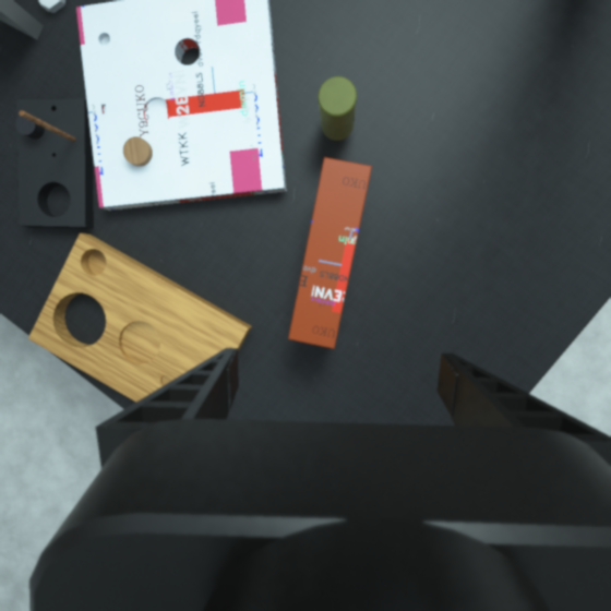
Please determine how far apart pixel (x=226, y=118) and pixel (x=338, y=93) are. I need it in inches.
4.5
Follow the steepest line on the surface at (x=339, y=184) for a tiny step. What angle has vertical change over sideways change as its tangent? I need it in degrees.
0
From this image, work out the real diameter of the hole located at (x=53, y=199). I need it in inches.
1.3
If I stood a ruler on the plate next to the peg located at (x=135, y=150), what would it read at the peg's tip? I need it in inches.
0.3
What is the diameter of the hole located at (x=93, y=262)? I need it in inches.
1.0
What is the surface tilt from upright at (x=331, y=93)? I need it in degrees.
90
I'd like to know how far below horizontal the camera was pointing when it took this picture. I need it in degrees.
84
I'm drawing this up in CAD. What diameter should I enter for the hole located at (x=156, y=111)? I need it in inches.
1.1
